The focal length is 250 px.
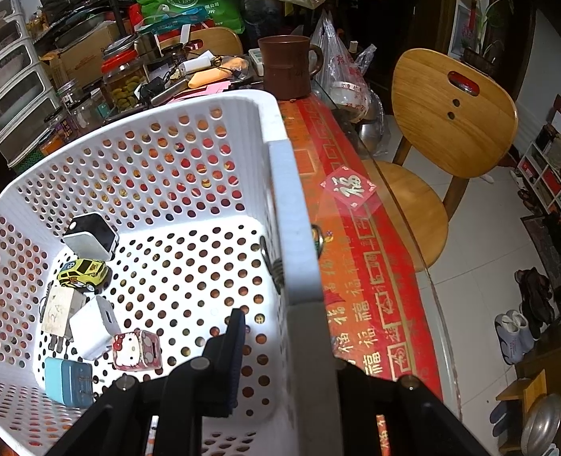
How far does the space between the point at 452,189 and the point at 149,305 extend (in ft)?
2.917

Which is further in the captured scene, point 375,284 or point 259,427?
point 375,284

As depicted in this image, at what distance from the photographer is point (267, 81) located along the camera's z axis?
15.30 inches

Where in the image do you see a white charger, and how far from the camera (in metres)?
(92,326), 0.143 metres

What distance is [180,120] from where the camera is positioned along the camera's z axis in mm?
152

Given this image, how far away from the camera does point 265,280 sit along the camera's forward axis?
0.191m

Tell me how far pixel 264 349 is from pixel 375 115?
2.679 feet

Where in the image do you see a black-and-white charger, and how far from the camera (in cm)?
(90, 238), 18.0 cm

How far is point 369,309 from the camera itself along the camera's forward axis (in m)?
0.184

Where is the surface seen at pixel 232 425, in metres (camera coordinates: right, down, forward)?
(-0.031, 0.133, 0.124)

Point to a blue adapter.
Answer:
(66, 382)

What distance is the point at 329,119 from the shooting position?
356 mm

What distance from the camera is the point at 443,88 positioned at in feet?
1.729

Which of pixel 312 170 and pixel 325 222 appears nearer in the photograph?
pixel 325 222

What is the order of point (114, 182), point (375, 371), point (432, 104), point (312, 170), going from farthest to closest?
point (432, 104) → point (312, 170) → point (114, 182) → point (375, 371)

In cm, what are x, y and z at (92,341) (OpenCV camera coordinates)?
(-14.9, 8.6, 13.7)

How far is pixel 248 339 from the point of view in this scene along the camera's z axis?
16.3cm

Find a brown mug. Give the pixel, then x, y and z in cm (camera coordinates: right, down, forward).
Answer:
[288,72], at (1.8, -26.6, 36.0)

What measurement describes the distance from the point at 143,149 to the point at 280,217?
14.9cm

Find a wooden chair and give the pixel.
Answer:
(448, 118)

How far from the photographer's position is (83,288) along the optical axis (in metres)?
0.178

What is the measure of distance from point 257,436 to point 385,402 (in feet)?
0.313

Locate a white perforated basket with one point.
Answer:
(148,170)
